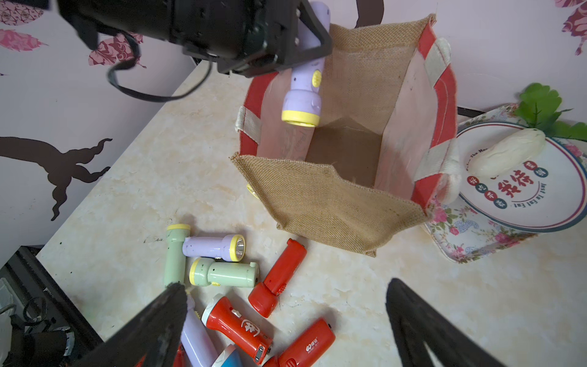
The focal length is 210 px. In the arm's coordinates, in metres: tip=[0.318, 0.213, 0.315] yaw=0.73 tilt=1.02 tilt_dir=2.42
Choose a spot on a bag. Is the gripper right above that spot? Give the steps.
Bag: pixel (376, 135)
Spot straight below the gripper: (321, 305)
Gap right in the image ~ 0.145 m
Gap up in the image ~ 0.302 m
Image right, in the arm's axes = (cos(yaw), sin(yaw)) = (cos(0.73), sin(0.73)) = (0.745, 0.667)
Image up, in the arm's axes = (-sin(yaw), cos(yaw)) = (-0.667, 0.745)
Move = gap right * image right + gap up * image up = 0.145 * (0.745, 0.667) + 0.302 * (-0.667, 0.745) = (-0.093, 0.322) m
New position = tip + move = (0.318, 0.213) + (-0.093, 0.322) = (0.225, 0.535) m
Distance to move = sqrt((-0.093)**2 + 0.322**2) = 0.335 m
Lined up (within 0.02 m)? 0.335 >= 0.02, so no
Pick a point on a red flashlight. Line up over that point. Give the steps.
Red flashlight: pixel (263, 294)
Spot straight below the gripper: (321, 305)
Gap right in the image ~ -0.090 m
Gap up in the image ~ 0.013 m
Image right, in the arm's axes = (cos(yaw), sin(yaw)) = (cos(0.73), sin(0.73)) = (0.745, 0.667)
Image up, in the arm's axes = (-sin(yaw), cos(yaw)) = (-0.667, 0.745)
Move = gap right * image right + gap up * image up = -0.090 * (0.745, 0.667) + 0.013 * (-0.667, 0.745) = (-0.076, -0.050) m
New position = tip + move = (0.318, 0.213) + (-0.076, -0.050) = (0.242, 0.163) m
Distance to move = sqrt((-0.076)**2 + (-0.050)**2) = 0.091 m
Lined up before the move (within 0.02 m)? 0.091 >= 0.02, so no
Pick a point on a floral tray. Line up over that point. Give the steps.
Floral tray: pixel (467, 236)
Spot straight below the gripper: (321, 305)
Gap right in the image ~ 0.257 m
Gap up in the image ~ 0.096 m
Image right, in the arm's axes = (cos(yaw), sin(yaw)) = (cos(0.73), sin(0.73)) = (0.745, 0.667)
Image up, in the arm's axes = (-sin(yaw), cos(yaw)) = (-0.667, 0.745)
Move = gap right * image right + gap up * image up = 0.257 * (0.745, 0.667) + 0.096 * (-0.667, 0.745) = (0.127, 0.243) m
New position = tip + move = (0.318, 0.213) + (0.127, 0.243) = (0.445, 0.456) m
Distance to move = sqrt(0.127**2 + 0.243**2) = 0.274 m
Lined up before the move (within 0.02 m)? 0.274 >= 0.02, so no
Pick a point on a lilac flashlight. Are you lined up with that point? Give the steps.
Lilac flashlight: pixel (302, 102)
Spot straight below the gripper: (321, 305)
Gap right in the image ~ 0.006 m (as if seen from straight overhead; perspective puts the point's pixel left of the landing spot)
Gap up in the image ~ 0.188 m
Image right, in the arm's axes = (cos(yaw), sin(yaw)) = (cos(0.73), sin(0.73)) = (0.745, 0.667)
Image up, in the arm's axes = (-sin(yaw), cos(yaw)) = (-0.667, 0.745)
Move = gap right * image right + gap up * image up = 0.006 * (0.745, 0.667) + 0.188 * (-0.667, 0.745) = (-0.121, 0.144) m
New position = tip + move = (0.318, 0.213) + (-0.121, 0.144) = (0.197, 0.357) m
Distance to move = sqrt((-0.121)**2 + 0.144**2) = 0.188 m
Lined up (within 0.02 m)? 0.188 >= 0.02, so no
